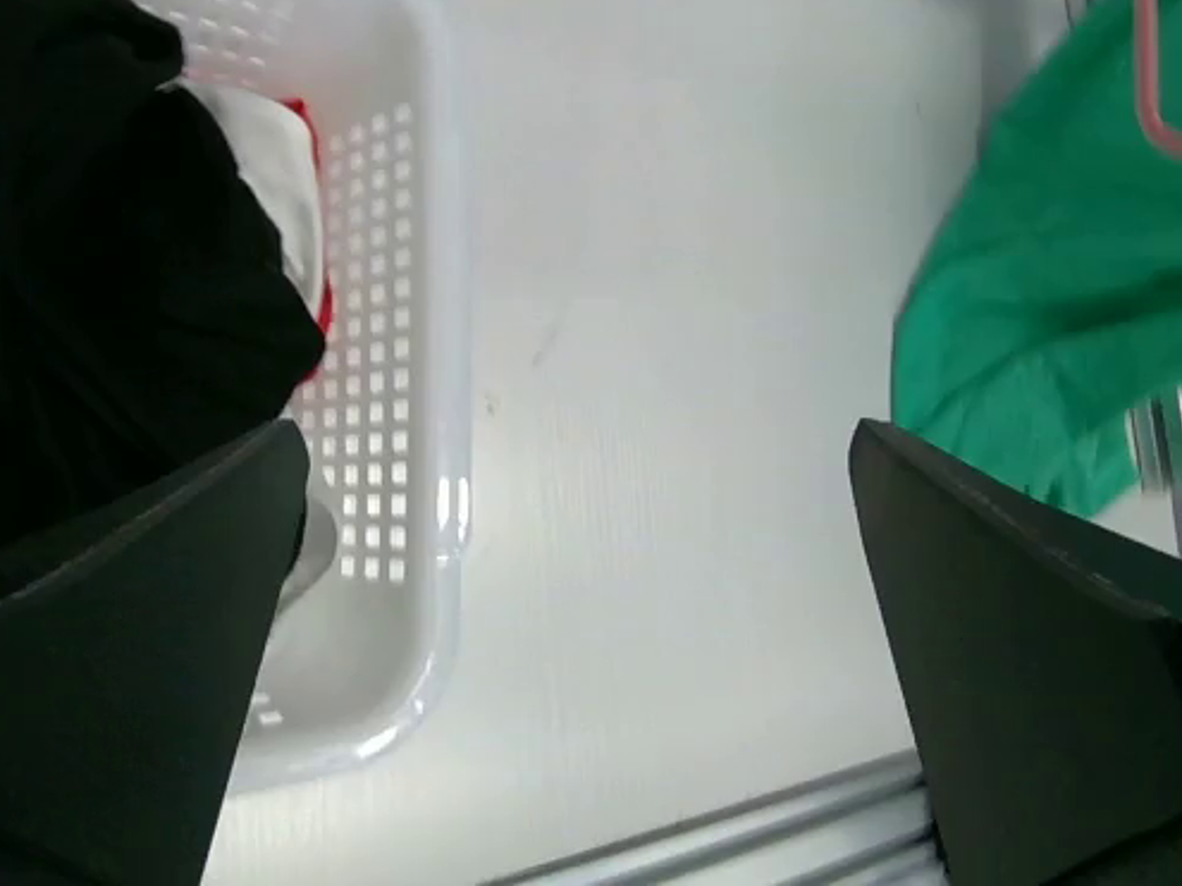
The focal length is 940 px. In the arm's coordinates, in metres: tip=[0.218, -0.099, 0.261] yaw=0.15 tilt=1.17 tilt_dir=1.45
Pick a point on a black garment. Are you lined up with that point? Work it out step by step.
Black garment: at (58, 302)
Where the gripper would land if lowered straight down: (224, 486)
Error right in the picture ~ -0.069 m
Error up in the picture ~ 0.039 m
Picture right, in the arm's axes = (cos(yaw), sin(yaw)) = (cos(0.15), sin(0.15)) = (0.989, 0.149)
Picture up, in the arm's axes = (-sin(yaw), cos(yaw)) = (-0.149, 0.989)
Move = error right * picture right + error up * picture up = -0.069 * (0.989, 0.149) + 0.039 * (-0.149, 0.989) = (-0.074, 0.028) m
Target = tip + move = (0.218, -0.099) + (-0.074, 0.028) = (0.144, -0.071) m
Distance to move = sqrt((-0.074)**2 + 0.028**2) = 0.079 m
Lined up (within 0.02 m)? 0.079 >= 0.02, so no
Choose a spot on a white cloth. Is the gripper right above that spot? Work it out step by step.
White cloth: at (271, 139)
Where the gripper would land if lowered straight down: (224, 486)
Error right in the picture ~ -0.010 m, after correcting for the viewing angle (in raw pixels, the point is right of the landing spot)
Error up in the picture ~ 0.113 m
Picture right, in the arm's axes = (cos(yaw), sin(yaw)) = (cos(0.15), sin(0.15)) = (0.989, 0.149)
Picture up, in the arm's axes = (-sin(yaw), cos(yaw)) = (-0.149, 0.989)
Move = error right * picture right + error up * picture up = -0.010 * (0.989, 0.149) + 0.113 * (-0.149, 0.989) = (-0.027, 0.110) m
Target = tip + move = (0.218, -0.099) + (-0.027, 0.110) = (0.191, 0.011) m
Distance to move = sqrt((-0.027)**2 + 0.110**2) = 0.113 m
Lined up (within 0.02 m)? 0.113 >= 0.02, so no
